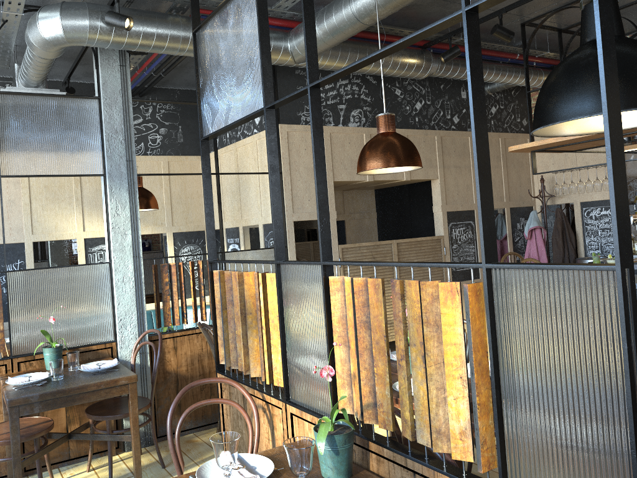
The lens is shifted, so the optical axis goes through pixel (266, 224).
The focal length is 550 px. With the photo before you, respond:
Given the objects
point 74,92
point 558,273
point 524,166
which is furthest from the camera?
point 524,166

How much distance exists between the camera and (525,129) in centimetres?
664

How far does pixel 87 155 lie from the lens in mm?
4132

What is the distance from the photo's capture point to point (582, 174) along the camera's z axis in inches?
241

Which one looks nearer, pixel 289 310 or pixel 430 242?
pixel 289 310

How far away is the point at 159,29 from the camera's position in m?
3.76

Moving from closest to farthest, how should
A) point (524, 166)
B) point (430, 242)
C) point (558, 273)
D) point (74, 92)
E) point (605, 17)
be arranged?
point (605, 17), point (558, 273), point (74, 92), point (430, 242), point (524, 166)

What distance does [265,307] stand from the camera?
248 centimetres

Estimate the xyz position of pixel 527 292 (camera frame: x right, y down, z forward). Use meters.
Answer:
(0.63, 0.16, 1.32)

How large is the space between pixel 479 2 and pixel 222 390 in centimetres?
226

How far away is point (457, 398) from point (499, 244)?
205 inches

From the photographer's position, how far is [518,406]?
1.36 meters

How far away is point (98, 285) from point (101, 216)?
74.5 inches

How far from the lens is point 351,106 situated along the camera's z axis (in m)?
5.35

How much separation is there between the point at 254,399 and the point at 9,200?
392 centimetres

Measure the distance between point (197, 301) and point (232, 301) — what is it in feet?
11.9

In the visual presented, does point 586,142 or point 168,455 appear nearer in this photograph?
point 168,455

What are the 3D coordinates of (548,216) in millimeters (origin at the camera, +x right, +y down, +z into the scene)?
(3351, -94, 6503)

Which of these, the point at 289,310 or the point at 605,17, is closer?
the point at 605,17

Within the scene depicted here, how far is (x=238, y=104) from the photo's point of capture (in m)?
2.60

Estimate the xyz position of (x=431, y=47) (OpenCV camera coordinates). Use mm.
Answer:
(1545, -1663, 5147)

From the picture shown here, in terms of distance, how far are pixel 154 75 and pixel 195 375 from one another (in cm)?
290

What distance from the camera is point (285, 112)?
4.98 m
